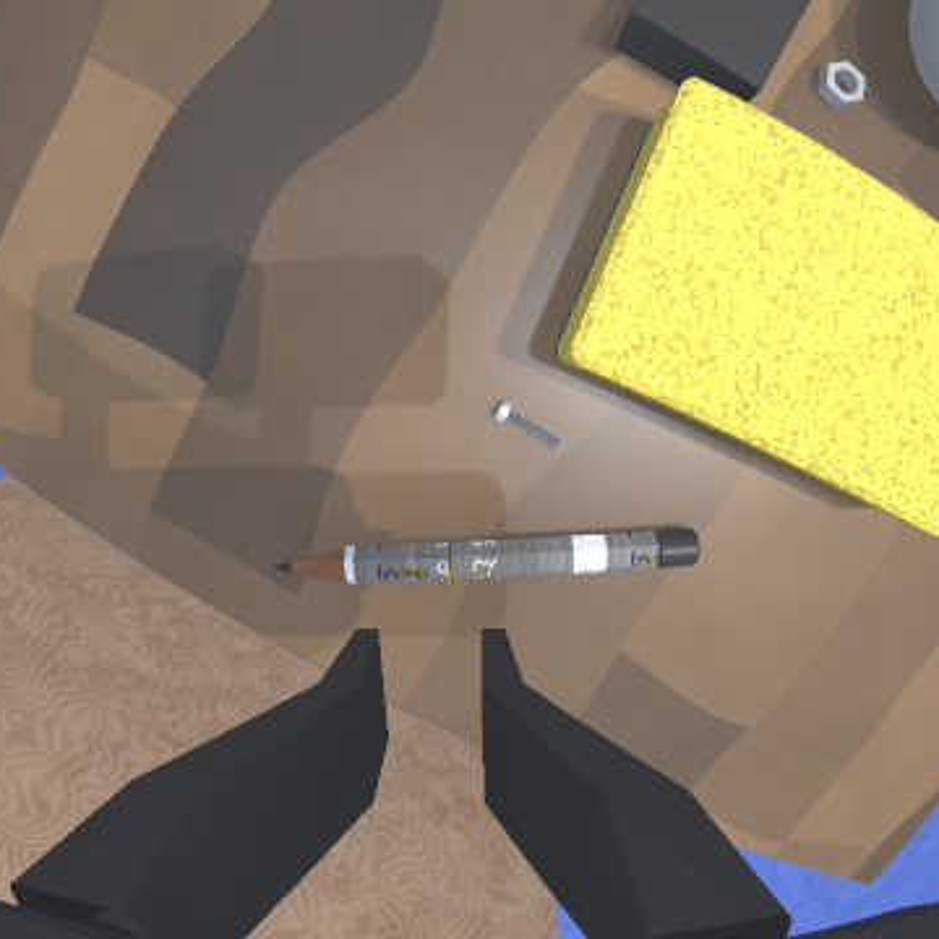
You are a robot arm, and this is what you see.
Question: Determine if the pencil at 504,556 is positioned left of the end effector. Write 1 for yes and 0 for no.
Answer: 0

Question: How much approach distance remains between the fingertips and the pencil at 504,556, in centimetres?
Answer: 6.9 centimetres

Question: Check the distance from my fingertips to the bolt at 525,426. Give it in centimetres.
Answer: 8.6 centimetres

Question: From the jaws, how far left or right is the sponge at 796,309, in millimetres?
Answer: Right by 80 millimetres

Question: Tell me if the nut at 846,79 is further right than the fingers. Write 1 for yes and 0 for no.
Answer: 1

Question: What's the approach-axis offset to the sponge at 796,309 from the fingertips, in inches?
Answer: 1.7 inches

